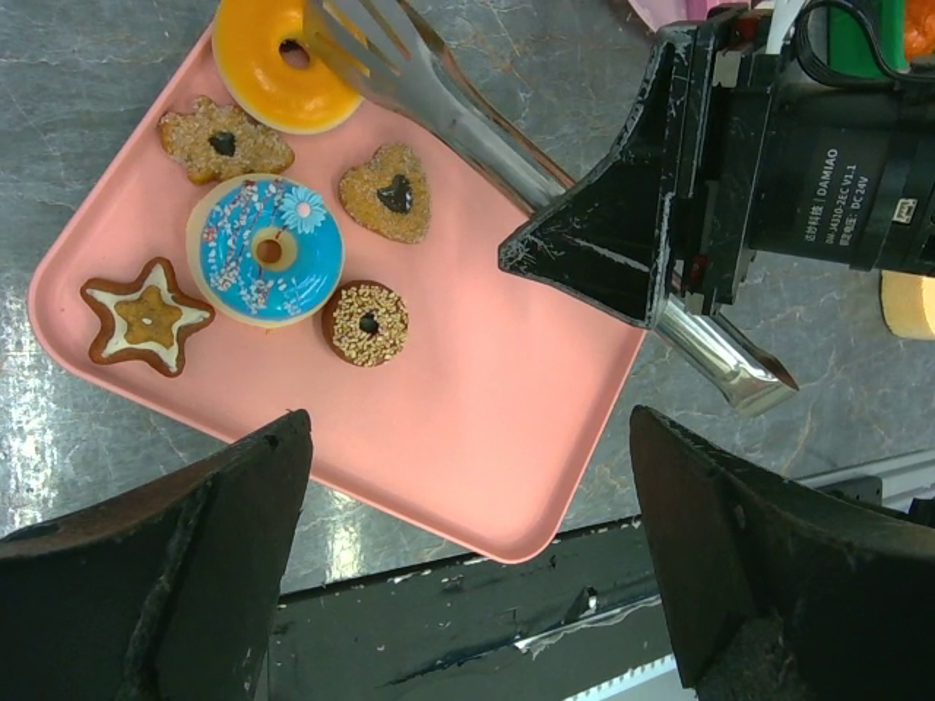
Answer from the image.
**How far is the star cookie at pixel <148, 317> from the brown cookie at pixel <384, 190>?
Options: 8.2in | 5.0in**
5.0in

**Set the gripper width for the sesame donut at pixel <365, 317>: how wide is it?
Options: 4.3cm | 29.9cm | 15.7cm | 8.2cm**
4.3cm

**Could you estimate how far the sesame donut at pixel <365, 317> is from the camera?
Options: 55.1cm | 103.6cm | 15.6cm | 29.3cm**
29.3cm

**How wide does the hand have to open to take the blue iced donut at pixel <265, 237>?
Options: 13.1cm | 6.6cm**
6.6cm

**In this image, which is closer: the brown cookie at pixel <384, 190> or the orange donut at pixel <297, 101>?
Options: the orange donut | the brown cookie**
the orange donut

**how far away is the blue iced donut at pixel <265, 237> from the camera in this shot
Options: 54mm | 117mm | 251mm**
251mm

